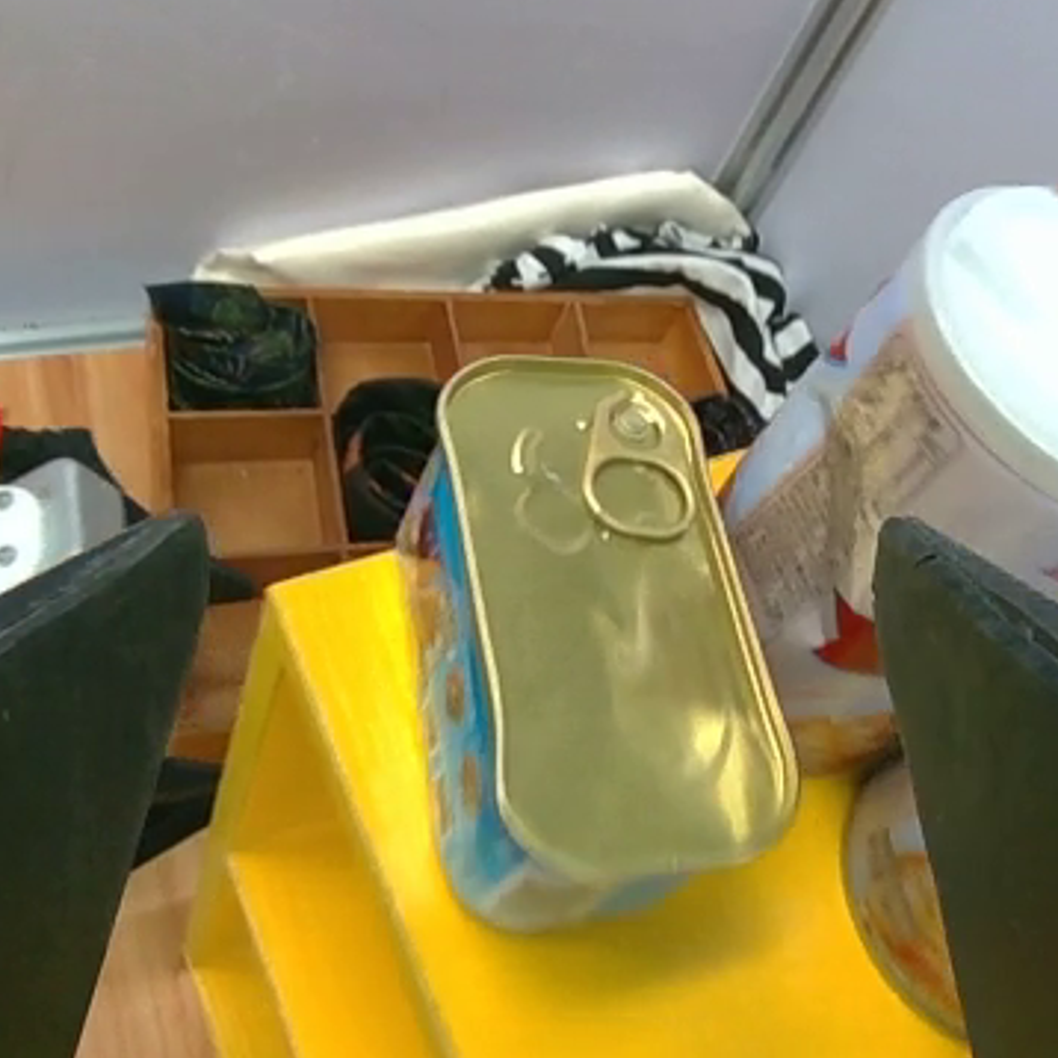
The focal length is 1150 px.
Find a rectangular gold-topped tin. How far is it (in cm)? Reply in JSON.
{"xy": [610, 749], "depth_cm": 19.3}
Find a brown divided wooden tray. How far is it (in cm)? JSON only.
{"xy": [255, 474], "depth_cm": 64.3}
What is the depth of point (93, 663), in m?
0.12
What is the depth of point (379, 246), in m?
0.74
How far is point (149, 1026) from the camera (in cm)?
47.9
